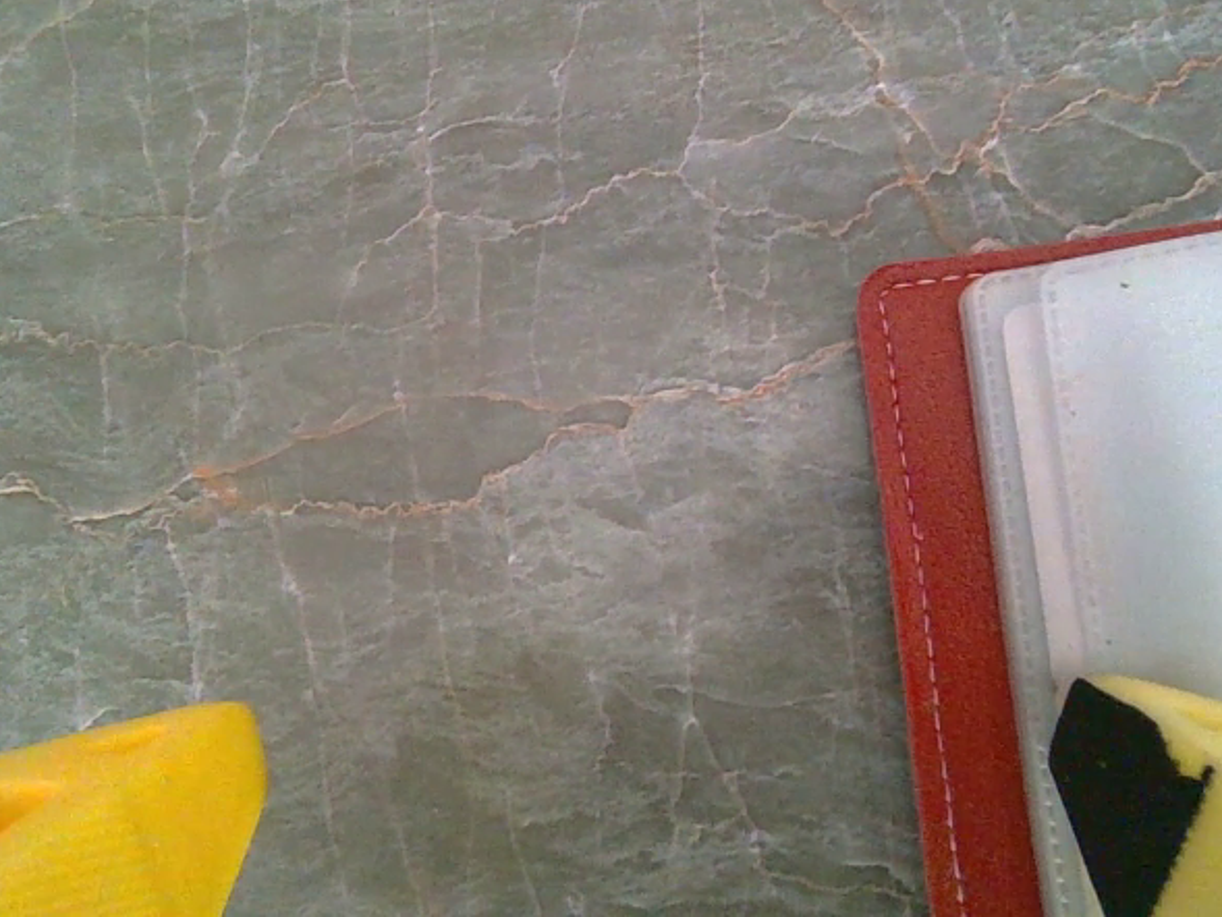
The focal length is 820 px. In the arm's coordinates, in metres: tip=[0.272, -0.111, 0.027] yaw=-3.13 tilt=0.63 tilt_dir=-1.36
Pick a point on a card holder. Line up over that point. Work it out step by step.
Card holder: pixel (1148, 376)
Where the gripper would land: (681, 695)
Gap right in the picture ≈ 0.059 m
Gap up in the picture ≈ 0.039 m
Picture right, in the arm's axes = (cos(yaw), sin(yaw)) = (cos(-3.13), sin(-3.13)) = (-1.000, -0.012)
Picture up, in the arm's axes = (-sin(yaw), cos(yaw)) = (0.012, -1.000)
Move = gap right * picture right + gap up * picture up = 0.059 * (-1.000, -0.012) + 0.039 * (0.012, -1.000) = (-0.059, -0.040) m
Target = tip + move = (0.272, -0.111) + (-0.059, -0.040) = (0.213, -0.151) m
Distance to move = sqrt((-0.059)^2 + (-0.040)^2) = 0.071 m
Lined up before moving (within 0.02 m)? 0.071 >= 0.02, so no
